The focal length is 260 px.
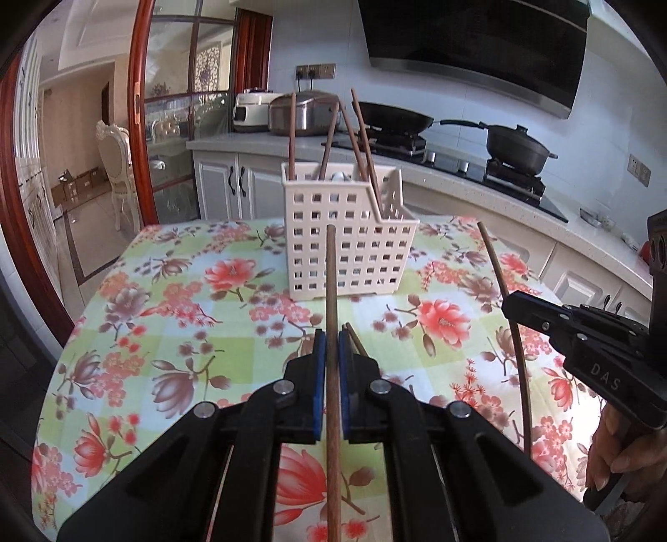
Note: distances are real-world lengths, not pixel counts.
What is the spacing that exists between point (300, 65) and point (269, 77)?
25.4 cm

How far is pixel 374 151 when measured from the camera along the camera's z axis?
0.750 metres

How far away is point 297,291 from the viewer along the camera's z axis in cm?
30.1

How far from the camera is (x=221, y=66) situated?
42.11 inches

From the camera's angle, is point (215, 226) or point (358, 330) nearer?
point (358, 330)

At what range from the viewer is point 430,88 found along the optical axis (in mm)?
886

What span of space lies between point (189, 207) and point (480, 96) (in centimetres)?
166.9

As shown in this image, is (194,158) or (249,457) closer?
(249,457)

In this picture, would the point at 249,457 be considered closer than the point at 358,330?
Yes

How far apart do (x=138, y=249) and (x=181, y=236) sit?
0.307 feet

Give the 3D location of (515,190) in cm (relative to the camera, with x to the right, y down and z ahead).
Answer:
(56.4, -25.8, 61.8)

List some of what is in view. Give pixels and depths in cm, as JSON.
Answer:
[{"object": "cream perforated utensil basket", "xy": [348, 246], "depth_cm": 27.8}, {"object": "round table", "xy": [175, 316], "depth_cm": 27.0}, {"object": "wok", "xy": [392, 116], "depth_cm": 71.7}, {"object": "black pot", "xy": [517, 146], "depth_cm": 56.0}, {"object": "brown chopstick", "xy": [331, 284], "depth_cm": 15.7}, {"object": "rice cooker", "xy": [302, 112], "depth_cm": 90.9}]

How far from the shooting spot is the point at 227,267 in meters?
0.357

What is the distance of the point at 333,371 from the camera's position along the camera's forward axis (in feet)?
0.405

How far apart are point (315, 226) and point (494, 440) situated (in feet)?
0.761

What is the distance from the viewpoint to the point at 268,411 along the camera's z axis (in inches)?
2.67

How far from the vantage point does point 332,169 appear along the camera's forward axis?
0.295 m

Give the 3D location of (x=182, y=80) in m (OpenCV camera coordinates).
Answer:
(-0.814, -1.054, 0.914)
